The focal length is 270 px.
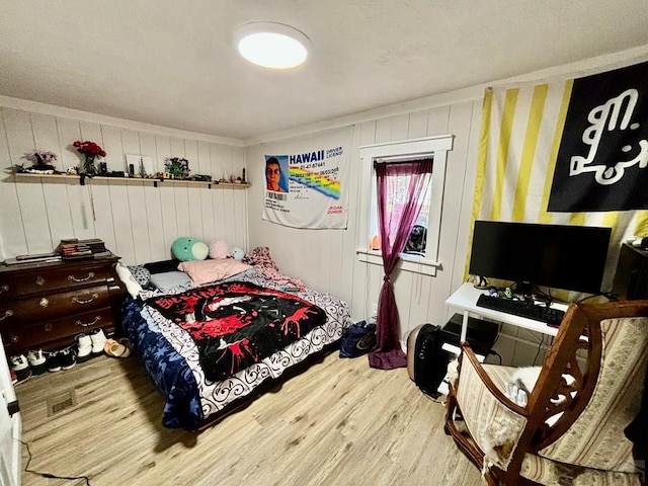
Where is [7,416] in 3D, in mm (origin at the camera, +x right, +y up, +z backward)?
(-1517, -832, -1272)

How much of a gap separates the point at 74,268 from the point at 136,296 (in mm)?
526

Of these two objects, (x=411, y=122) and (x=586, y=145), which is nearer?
(x=586, y=145)

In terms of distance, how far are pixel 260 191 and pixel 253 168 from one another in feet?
1.18

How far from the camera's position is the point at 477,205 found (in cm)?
193

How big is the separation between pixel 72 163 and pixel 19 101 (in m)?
0.56

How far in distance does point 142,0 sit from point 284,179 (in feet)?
7.56

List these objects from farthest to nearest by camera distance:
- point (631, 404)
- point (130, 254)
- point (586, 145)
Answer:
1. point (130, 254)
2. point (586, 145)
3. point (631, 404)

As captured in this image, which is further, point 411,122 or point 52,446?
point 411,122

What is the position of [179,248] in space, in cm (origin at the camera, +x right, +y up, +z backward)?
(-178, -7, -328)

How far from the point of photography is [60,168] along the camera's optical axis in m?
2.58

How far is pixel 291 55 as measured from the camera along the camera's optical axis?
4.58 ft

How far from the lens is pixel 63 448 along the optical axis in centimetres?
154

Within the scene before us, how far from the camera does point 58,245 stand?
2615 millimetres

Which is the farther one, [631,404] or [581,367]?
[581,367]

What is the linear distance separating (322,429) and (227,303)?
4.47 ft

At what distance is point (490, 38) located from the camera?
128cm

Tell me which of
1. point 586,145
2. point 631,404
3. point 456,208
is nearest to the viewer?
point 631,404

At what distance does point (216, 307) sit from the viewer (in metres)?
2.42

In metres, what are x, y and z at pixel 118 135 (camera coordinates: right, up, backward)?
(-2.20, 1.16, -2.85)

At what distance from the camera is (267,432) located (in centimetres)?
169

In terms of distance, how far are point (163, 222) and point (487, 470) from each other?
3613 millimetres

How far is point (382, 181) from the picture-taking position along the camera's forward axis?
2.46 metres
